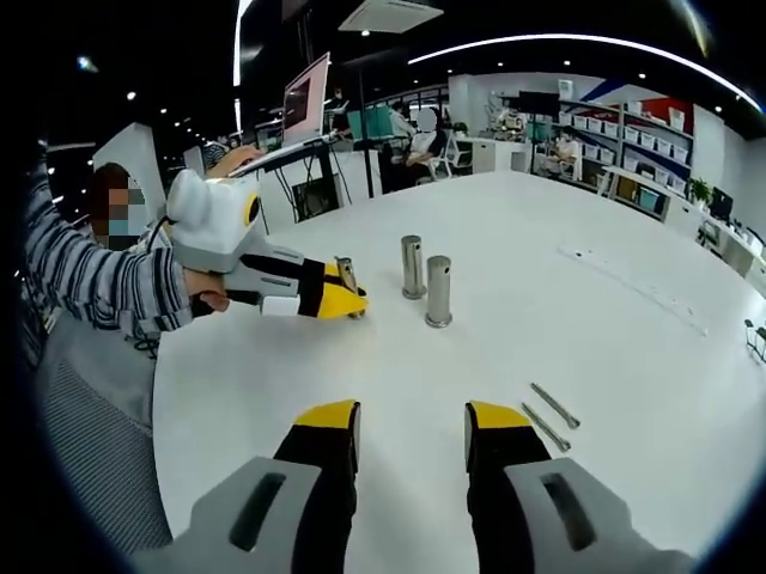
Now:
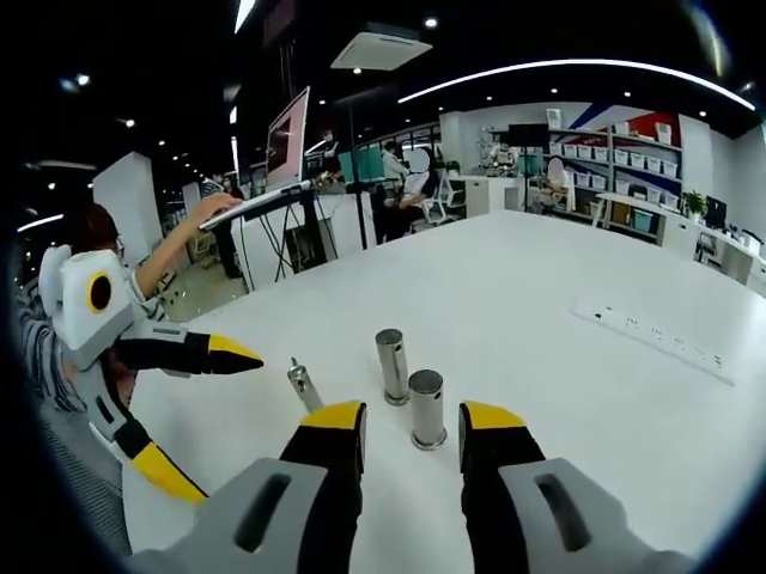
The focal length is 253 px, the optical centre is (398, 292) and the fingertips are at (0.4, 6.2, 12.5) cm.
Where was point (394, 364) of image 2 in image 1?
[413, 261]
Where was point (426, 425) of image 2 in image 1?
[437, 304]
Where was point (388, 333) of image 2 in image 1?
[409, 237]
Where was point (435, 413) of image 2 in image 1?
[444, 294]
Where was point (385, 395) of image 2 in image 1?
[404, 292]
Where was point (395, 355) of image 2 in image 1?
[415, 253]
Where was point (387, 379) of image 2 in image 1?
[406, 278]
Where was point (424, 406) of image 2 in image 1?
[436, 286]
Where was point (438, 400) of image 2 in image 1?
[447, 275]
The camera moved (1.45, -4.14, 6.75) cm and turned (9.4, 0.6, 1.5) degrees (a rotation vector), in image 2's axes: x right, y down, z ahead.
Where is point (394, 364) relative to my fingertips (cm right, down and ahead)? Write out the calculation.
Match in image 1: (413, 261)
Lens distortion: small
Without the rotation = (413, 261) rotated by (-9.4, -0.6, -1.5) degrees = (410, 302)
Shift in y = 302 - 364 = -62 px
Pixels from centre = 302 - 292 = 10 px
Depth = (focal length * move down - pixels from centre * move ahead) / shift = (253 * (-4.14) - 10 * 6.75) / (-62) = (-1047.42 - 67.5) / (-62) = -1114.92 / (-62) = 18.0 cm
Right of the camera = (x - centre x) * depth / focal length = (394 - 398) * 18.0 / 253 = -0.3 cm
Down from the camera = (y - centre y) * depth / focal length = (364 - 292) * 18.0 / 253 = 5.1 cm
Offset = (right, down, depth) - fingertips = (-0.3, 5.1, 18.0) - (0.4, 6.2, 12.5) = (-0.7, -1.1, 5.5) cm
Between the fingers? no
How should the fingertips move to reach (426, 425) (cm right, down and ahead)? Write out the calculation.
Match in image 1: (437, 304)
Lens distortion: too large to triangulate
Depth by eye: about 14.2 cm
Right of the camera: about 1.8 cm
Down from the camera: about 8.3 cm
Offset = (right, down, depth) - fingertips = (1.8, 8.3, 14.2) - (0.4, 6.2, 12.5) = (1.4, 2.1, 1.7) cm
Between the fingers? no
